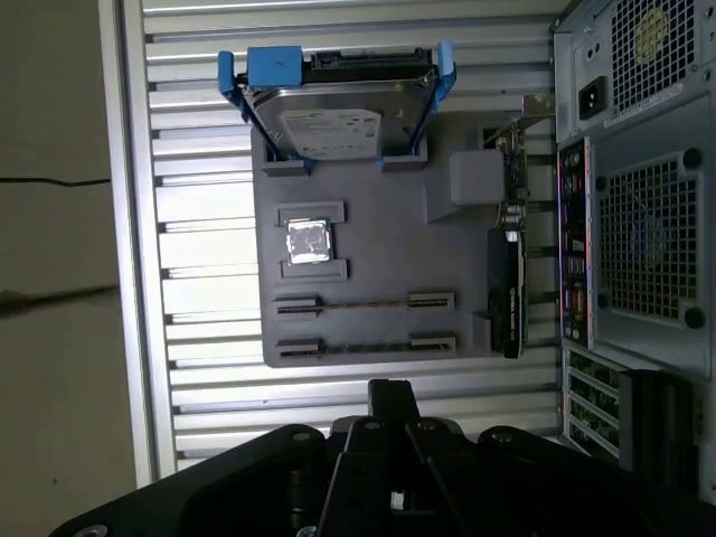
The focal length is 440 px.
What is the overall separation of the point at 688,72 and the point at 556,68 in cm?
13.7

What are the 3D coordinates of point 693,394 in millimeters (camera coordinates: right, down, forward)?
(174, 63, 228)

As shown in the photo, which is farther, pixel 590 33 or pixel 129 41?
pixel 129 41

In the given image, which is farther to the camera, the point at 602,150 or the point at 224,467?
the point at 602,150

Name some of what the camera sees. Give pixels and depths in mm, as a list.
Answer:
- table (191, 134): 372 mm
- grey holder (369, 239): 369 mm

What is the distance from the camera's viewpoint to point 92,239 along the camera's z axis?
114.8 cm

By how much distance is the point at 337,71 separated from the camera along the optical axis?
0.720ft

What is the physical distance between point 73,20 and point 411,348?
1315mm

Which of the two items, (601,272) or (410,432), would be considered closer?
(410,432)

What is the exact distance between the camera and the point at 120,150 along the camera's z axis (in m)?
0.369

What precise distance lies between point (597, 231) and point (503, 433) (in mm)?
249

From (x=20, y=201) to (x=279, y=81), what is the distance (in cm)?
127.6

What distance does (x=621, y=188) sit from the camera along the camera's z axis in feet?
0.927

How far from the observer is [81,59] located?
1143 millimetres

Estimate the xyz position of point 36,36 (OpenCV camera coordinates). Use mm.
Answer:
(-840, -618, 1140)

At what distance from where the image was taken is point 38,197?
1154 mm

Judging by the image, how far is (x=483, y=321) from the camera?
350 millimetres

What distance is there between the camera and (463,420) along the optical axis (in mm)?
384
